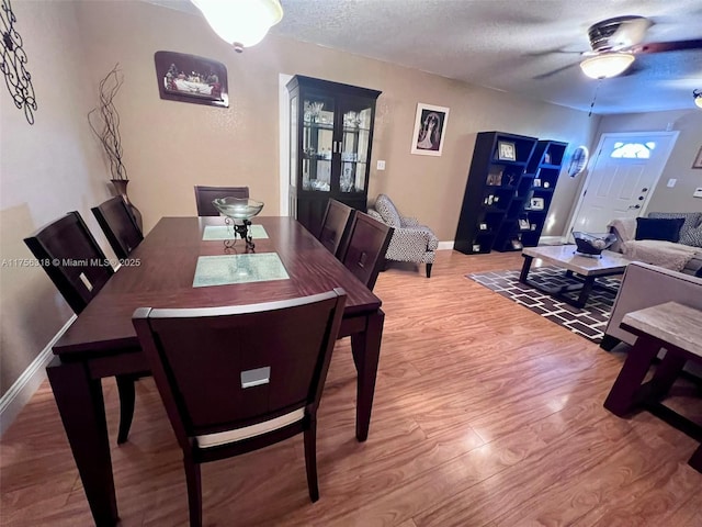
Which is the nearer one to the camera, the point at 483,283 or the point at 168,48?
the point at 168,48

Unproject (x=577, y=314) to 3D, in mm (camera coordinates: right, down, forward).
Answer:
(2164, 487, 2699)

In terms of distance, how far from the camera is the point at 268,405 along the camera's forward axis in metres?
0.82

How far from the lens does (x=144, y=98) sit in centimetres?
253

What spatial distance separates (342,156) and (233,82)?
1257 mm

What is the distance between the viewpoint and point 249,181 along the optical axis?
3078 mm

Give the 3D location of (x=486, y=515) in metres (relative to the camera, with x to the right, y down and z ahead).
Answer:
(0.52, 0.97, 1.09)

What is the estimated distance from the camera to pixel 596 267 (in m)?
2.70

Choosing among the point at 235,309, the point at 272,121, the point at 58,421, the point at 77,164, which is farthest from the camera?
the point at 272,121

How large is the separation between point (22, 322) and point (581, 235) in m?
4.44

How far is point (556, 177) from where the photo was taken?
4.79 meters

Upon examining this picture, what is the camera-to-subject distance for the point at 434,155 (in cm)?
399

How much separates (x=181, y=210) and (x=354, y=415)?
2.65 meters

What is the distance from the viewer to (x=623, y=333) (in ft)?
6.70

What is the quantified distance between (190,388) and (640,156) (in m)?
7.00

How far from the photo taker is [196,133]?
2750 mm

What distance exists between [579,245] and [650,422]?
1.99m

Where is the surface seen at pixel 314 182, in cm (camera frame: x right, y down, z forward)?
(-41, -89, 313)

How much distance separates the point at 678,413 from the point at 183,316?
255cm

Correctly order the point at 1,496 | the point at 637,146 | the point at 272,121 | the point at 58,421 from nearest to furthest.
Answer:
the point at 1,496
the point at 58,421
the point at 272,121
the point at 637,146

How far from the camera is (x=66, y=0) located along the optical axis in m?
2.07

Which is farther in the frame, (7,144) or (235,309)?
(7,144)

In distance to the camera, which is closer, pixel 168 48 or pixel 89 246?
pixel 89 246
